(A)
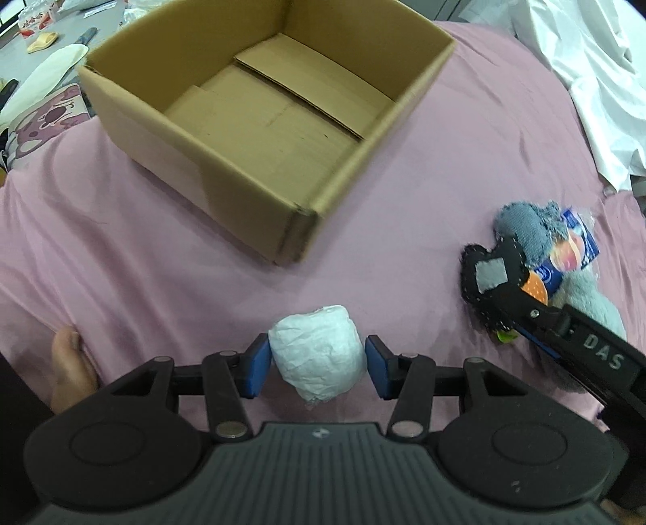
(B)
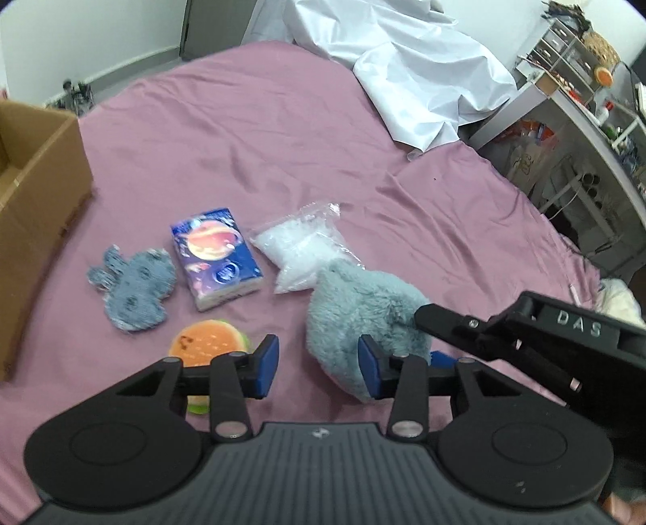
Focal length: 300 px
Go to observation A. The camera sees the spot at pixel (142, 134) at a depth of 116 mm.
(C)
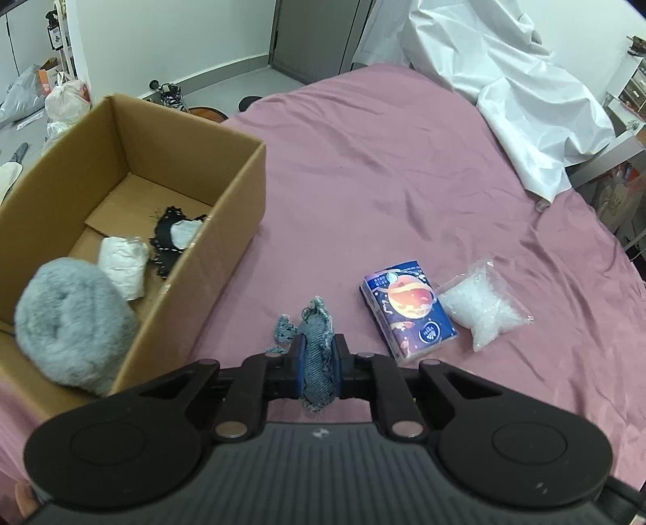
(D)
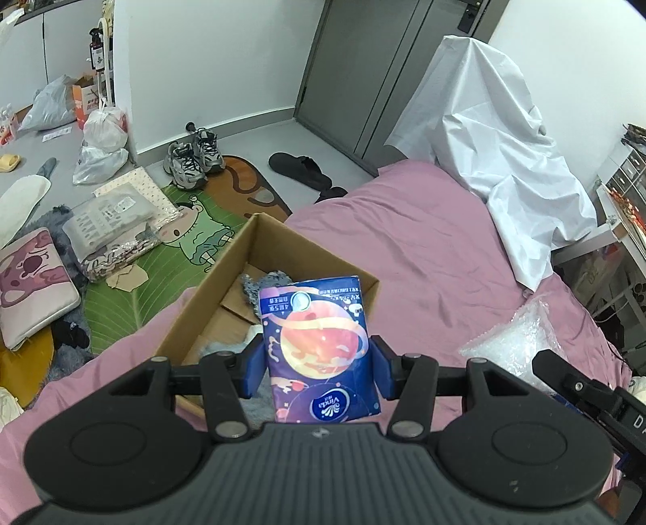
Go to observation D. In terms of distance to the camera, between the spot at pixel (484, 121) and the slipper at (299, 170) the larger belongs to the slipper at (299, 170).
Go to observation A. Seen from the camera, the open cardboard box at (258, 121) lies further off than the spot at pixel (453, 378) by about 115 mm.
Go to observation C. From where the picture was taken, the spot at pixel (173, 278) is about 126 mm away.
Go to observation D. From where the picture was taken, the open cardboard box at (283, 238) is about 324 mm away.
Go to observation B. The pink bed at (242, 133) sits 306 mm from the camera.
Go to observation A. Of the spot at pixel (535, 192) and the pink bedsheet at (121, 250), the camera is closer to the pink bedsheet at (121, 250).
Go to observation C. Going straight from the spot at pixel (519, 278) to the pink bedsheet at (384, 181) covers 179 mm.
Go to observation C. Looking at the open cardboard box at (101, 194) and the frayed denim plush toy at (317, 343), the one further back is the open cardboard box.
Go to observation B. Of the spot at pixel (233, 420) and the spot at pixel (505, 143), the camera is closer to the spot at pixel (233, 420).
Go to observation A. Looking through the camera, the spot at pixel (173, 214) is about 183 mm away.
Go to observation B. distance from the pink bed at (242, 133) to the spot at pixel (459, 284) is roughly 287 mm
